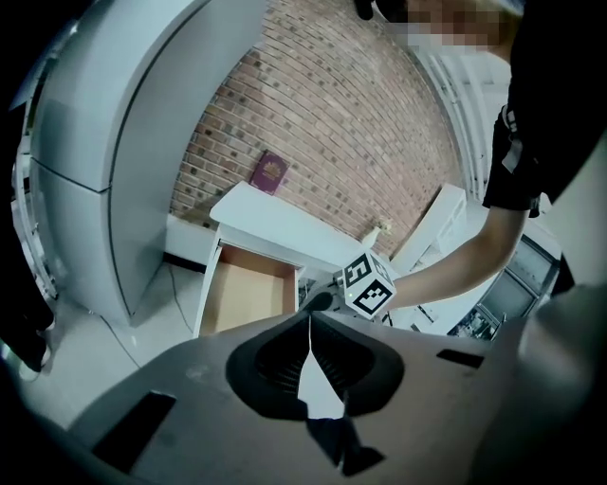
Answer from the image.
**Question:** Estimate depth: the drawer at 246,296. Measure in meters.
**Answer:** Somewhere near 0.462 m.

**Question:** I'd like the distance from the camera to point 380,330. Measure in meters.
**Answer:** It's 0.063 m away.

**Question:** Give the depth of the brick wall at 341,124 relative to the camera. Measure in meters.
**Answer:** Roughly 0.737 m.

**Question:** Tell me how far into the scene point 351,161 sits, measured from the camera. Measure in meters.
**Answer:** I'd estimate 0.888 m.

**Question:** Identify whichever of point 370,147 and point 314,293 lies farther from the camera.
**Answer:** I'd go with point 370,147.

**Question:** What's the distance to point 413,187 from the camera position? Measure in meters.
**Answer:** Roughly 1.181 m.

